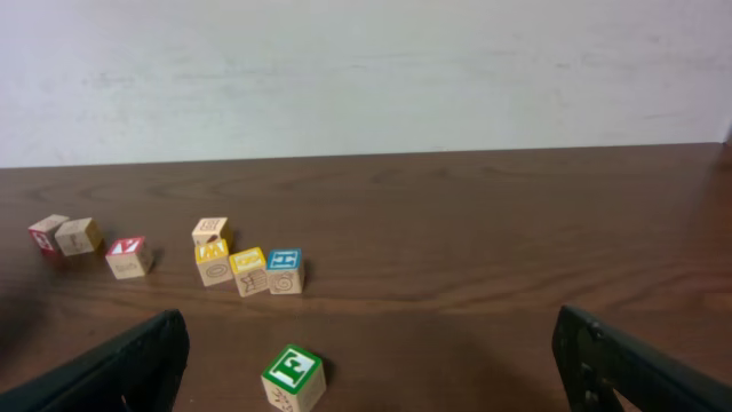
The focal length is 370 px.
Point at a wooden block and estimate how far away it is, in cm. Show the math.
Position in the image: (130, 253)
Edge pixels: (126, 238), (132, 277)
Span in pixels = √((132 - 126)² + (277 - 238)²) = 39 px
Physical span ≈ 4.1 cm
Depth = focal length × physical span / span in pixels = 370 × 4.1 / 39 = 38.9 cm
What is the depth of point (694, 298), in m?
0.313
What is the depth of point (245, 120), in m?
0.584
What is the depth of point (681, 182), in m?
0.480
